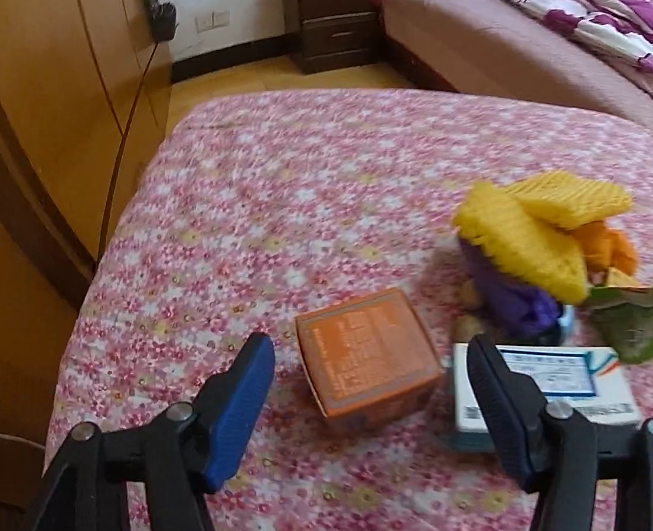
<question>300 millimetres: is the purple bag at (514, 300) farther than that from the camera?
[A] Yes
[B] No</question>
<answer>B</answer>
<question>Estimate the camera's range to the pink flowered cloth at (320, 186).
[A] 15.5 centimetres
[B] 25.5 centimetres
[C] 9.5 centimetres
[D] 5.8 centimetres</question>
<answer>B</answer>
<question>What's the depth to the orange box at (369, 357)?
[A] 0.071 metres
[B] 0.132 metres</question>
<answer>B</answer>
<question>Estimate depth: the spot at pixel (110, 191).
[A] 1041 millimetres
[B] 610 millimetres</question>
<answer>B</answer>
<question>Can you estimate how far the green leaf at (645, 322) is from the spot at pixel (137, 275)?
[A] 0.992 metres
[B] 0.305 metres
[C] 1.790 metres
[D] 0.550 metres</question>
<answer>B</answer>
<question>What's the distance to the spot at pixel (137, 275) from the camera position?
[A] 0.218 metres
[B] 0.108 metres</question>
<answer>A</answer>
